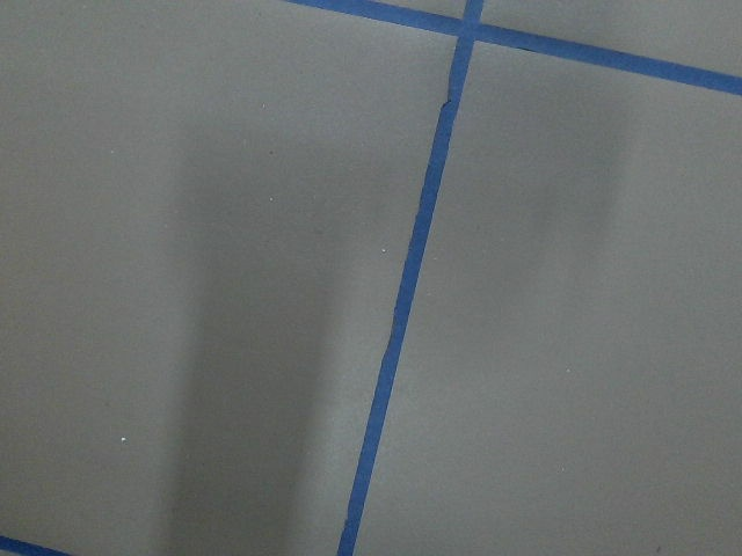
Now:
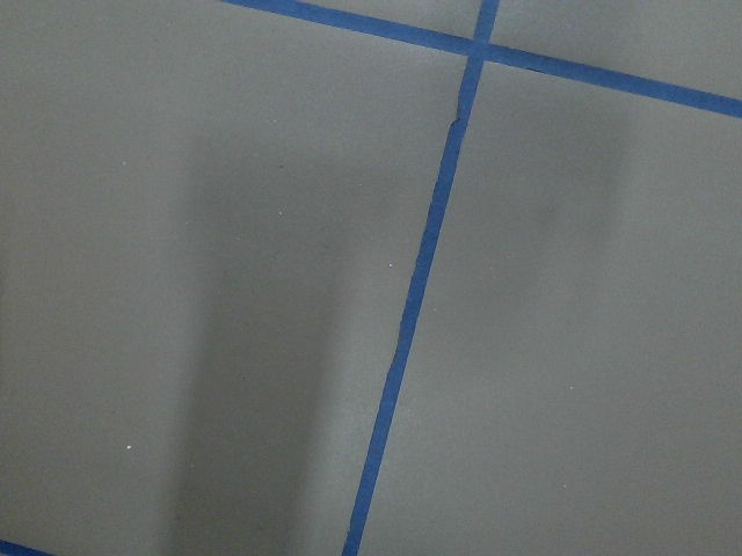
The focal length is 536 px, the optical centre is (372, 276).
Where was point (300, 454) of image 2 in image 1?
[296, 442]
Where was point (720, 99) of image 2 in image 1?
[714, 75]
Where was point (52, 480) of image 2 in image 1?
[48, 472]
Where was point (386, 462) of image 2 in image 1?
[383, 449]
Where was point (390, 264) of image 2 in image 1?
[383, 249]
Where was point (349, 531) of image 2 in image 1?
[347, 518]
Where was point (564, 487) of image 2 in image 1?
[562, 470]
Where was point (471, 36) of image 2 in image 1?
[460, 16]
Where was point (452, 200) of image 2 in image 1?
[445, 184]
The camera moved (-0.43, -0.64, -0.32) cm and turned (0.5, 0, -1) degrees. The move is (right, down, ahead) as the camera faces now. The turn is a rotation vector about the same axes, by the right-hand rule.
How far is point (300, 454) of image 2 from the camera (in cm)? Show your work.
In image 1: (296, 442)
Lens distortion: small
With the camera's turn undone = (296, 442) rotated by (-0.5, 0, 1) degrees = (293, 446)
Shift in y = 446 - 454 = -8 px, too small to triangulate
Estimated depth ≈ 35.6 cm
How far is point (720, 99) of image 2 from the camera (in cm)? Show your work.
In image 1: (714, 75)
Lens distortion: small
With the camera's turn undone = (714, 75) rotated by (-0.5, 0, 1) degrees = (716, 86)
Shift in y = 86 - 99 = -13 px
Pixels from centre = 86 - 276 = -190 px
Depth = (focal length × move down - pixels from centre × move ahead) / shift = (536 × (-0.64) - (-190) × (-0.32)) / (-13) = (-343.04 - 60.8) / (-13) = -403.84 / (-13) = 31.1 cm
